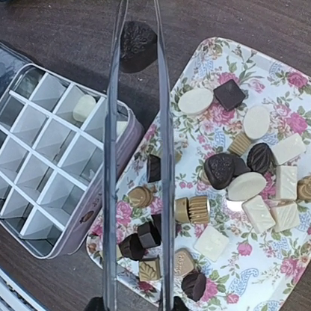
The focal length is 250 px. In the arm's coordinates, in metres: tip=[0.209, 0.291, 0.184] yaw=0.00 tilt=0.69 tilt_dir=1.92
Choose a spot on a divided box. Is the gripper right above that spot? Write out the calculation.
Divided box: pixel (39, 154)
Where the gripper would land: (180, 260)
Error right in the image ≈ -0.140 m
Error up in the image ≈ 0.112 m
Image right, in the arm's axes = (cos(yaw), sin(yaw)) = (cos(0.00), sin(0.00)) = (1.000, 0.000)
Image up, in the arm's axes = (-sin(yaw), cos(yaw)) = (0.000, 1.000)
Move = error right × image right + error up × image up = -0.140 × (1.000, 0.000) + 0.112 × (0.000, 1.000) = (-0.140, 0.112) m
Goal = tip + move = (0.209, 0.291) + (-0.140, 0.112) = (0.069, 0.403) m
Length of the move = √((-0.140)² + 0.112²) = 0.179 m
Lined up (within 0.02 m)? 0.179 ≥ 0.02, so no
